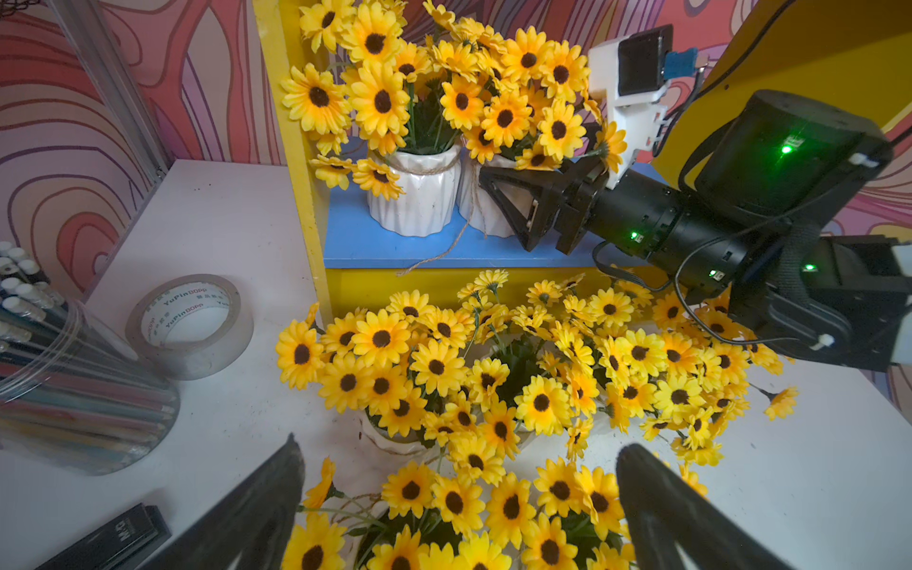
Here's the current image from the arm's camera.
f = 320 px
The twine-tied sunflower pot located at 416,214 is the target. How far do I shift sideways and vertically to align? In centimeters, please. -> left by 3.8 cm, then up by 0.6 cm
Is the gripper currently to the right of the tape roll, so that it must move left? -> yes
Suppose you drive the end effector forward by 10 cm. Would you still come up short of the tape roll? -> yes
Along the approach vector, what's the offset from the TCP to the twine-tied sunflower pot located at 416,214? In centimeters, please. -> 22.6 cm
